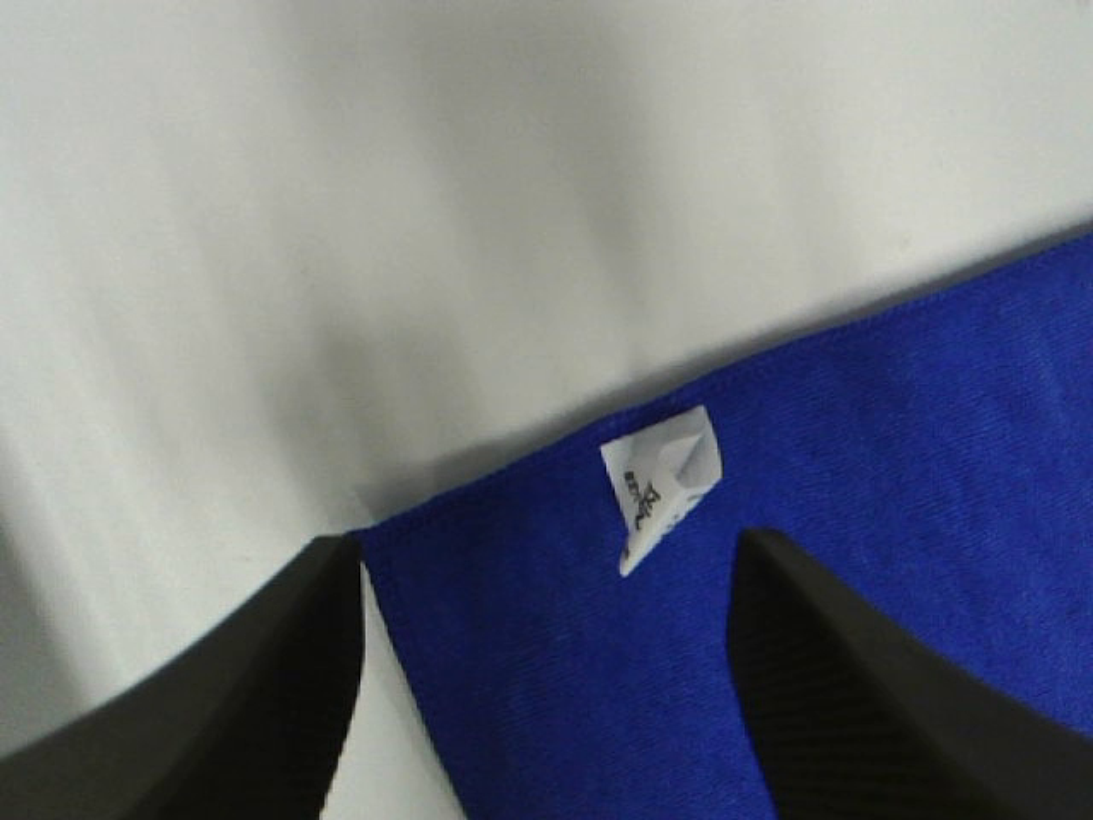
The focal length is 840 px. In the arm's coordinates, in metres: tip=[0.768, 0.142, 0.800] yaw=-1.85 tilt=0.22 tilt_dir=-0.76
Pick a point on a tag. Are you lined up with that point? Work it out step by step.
Tag: pixel (663, 484)
Going straight down, the gripper lands at: (506, 463)
Offset right in the picture ≈ 0.031 m
Offset up in the picture ≈ 0.002 m
Picture right, in the arm's axes = (cos(yaw), sin(yaw)) = (cos(-1.85), sin(-1.85)) = (-0.276, -0.961)
Picture up, in the arm's axes = (-sin(yaw), cos(yaw)) = (0.961, -0.276)
Move = offset right × picture right + offset up × picture up = 0.031 × (-0.276, -0.961) + 0.002 × (0.961, -0.276) = (-0.007, -0.030) m
Target = tip + move = (0.768, 0.142) + (-0.007, -0.030) = (0.761, 0.112) m
Distance to move = √((-0.007)² + (-0.030)²) = 0.031 m
Lined up (within 0.02 m)? 0.031 ≥ 0.02, so no
